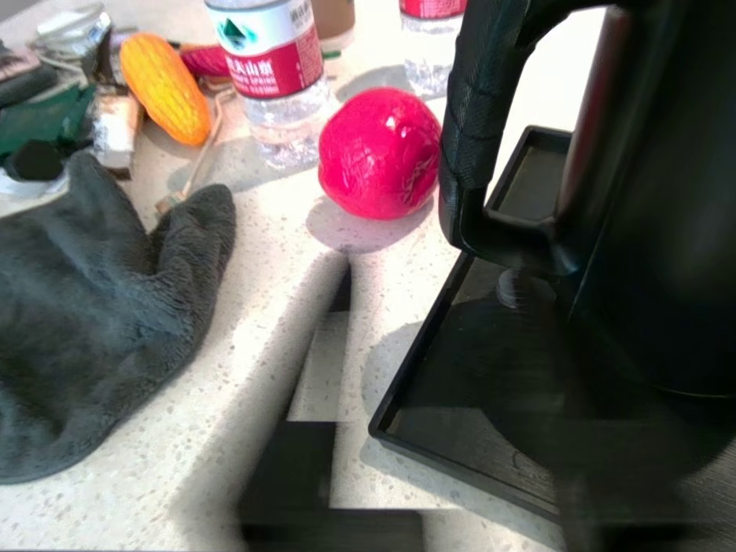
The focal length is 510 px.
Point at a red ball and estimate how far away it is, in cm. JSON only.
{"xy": [378, 154], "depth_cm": 29.1}
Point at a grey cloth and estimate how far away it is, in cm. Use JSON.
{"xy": [57, 314], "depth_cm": 29.5}
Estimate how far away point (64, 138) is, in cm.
40.7
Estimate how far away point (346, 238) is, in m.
0.334
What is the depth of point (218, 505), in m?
0.239
